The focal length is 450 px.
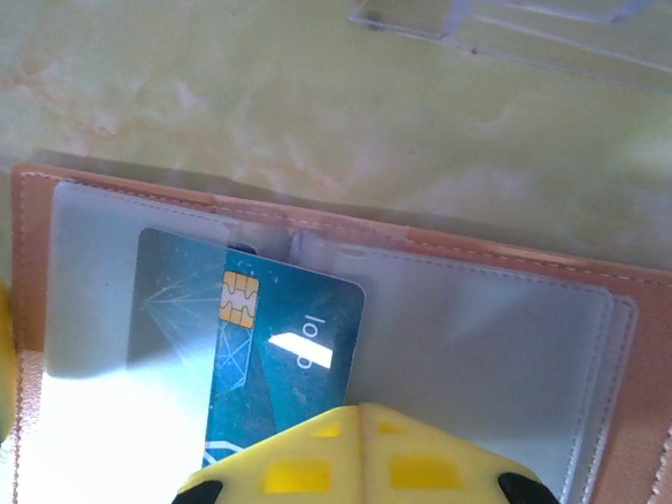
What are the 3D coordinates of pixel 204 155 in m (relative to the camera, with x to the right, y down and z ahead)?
(-0.031, -0.023, 0.107)

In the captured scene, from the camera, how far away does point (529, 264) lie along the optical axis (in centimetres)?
8.9

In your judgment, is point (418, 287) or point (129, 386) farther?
point (129, 386)

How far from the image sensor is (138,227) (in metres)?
0.11

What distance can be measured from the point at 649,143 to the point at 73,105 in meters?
0.13

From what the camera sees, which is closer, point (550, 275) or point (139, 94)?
point (550, 275)

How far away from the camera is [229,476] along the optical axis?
0.07 m

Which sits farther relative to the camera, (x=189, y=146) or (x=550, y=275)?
(x=189, y=146)

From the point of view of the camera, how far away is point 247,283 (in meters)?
0.10

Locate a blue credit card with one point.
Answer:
(291, 320)

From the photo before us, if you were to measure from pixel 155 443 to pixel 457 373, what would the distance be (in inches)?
3.08

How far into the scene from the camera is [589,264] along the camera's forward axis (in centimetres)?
8.6

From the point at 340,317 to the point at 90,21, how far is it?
95 millimetres

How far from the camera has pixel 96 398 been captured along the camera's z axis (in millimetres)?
120

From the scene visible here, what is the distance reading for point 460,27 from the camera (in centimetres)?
8.8

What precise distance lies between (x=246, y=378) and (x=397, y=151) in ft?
0.20

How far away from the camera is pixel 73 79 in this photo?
4.51 inches

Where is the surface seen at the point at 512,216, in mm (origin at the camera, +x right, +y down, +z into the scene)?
(36, -7, 89)
